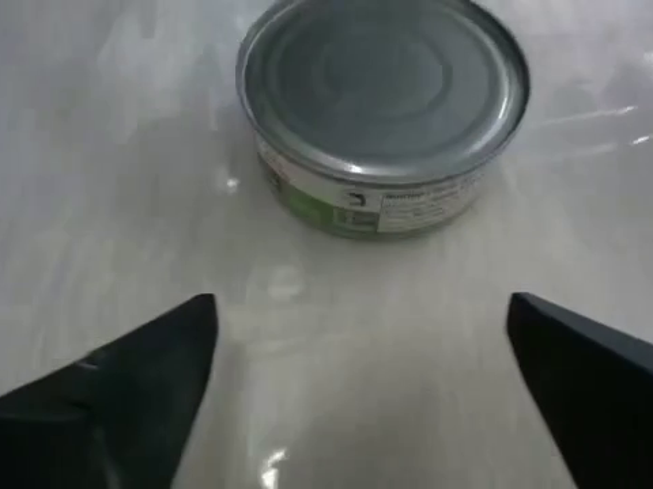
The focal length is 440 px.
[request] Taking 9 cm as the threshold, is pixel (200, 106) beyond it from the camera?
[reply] yes
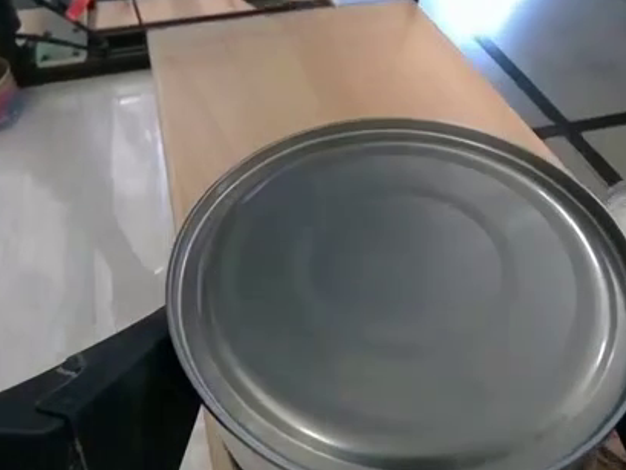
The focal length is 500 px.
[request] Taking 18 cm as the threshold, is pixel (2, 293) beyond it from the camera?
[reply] yes
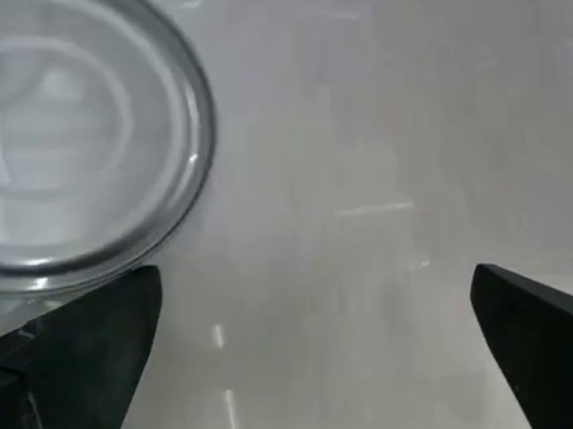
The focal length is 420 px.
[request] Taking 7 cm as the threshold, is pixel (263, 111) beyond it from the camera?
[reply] yes
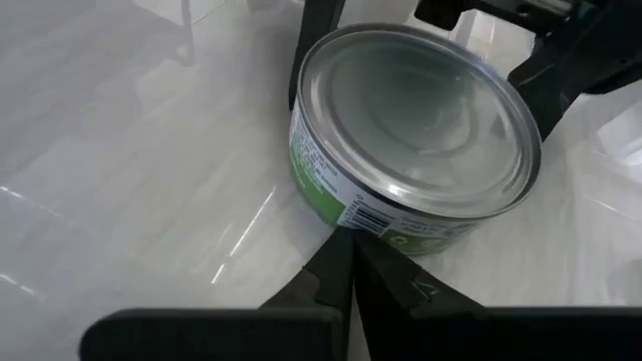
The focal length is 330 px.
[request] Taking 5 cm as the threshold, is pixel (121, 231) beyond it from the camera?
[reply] yes
